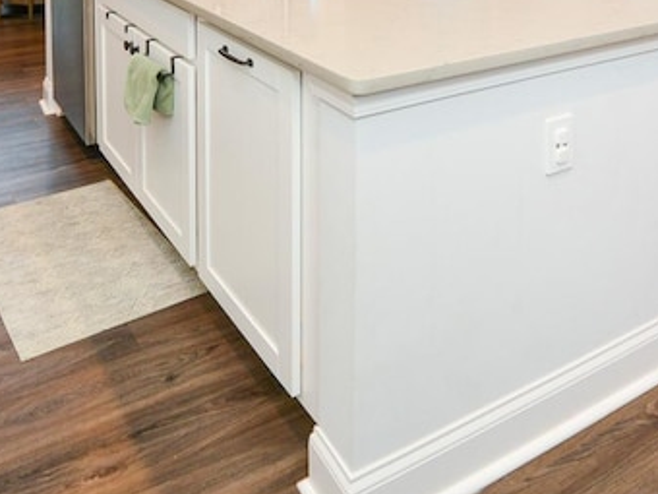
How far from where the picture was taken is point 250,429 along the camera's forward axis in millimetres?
2061

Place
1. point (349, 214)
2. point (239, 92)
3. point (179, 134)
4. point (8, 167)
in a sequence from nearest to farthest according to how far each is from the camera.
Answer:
1. point (349, 214)
2. point (239, 92)
3. point (179, 134)
4. point (8, 167)

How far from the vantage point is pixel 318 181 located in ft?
5.50

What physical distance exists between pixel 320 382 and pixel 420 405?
0.65ft

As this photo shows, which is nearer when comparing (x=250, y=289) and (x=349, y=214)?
(x=349, y=214)

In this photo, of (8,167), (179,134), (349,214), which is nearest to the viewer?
(349,214)

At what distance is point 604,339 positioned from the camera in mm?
2118

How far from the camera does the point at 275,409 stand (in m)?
2.13

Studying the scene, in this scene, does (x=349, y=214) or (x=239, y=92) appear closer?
(x=349, y=214)

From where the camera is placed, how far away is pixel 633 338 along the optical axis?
218cm

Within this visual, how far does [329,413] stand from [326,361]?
0.34 feet

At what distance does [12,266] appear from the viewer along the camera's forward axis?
9.31ft

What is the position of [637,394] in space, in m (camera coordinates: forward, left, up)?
(2.19, -0.72, -0.34)

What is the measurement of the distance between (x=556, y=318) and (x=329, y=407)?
0.55 m

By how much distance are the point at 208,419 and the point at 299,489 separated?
0.33m

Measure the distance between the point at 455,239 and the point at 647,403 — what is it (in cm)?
76

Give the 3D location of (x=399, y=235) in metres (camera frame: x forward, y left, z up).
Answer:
(1.64, -0.12, 0.02)

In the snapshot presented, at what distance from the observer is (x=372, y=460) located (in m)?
1.75

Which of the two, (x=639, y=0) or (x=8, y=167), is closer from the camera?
(x=639, y=0)

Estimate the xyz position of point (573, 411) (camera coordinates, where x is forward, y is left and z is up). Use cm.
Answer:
(207, -54, -36)

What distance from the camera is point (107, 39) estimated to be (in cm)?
318

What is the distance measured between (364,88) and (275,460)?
871mm

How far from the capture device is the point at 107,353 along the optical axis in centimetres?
237
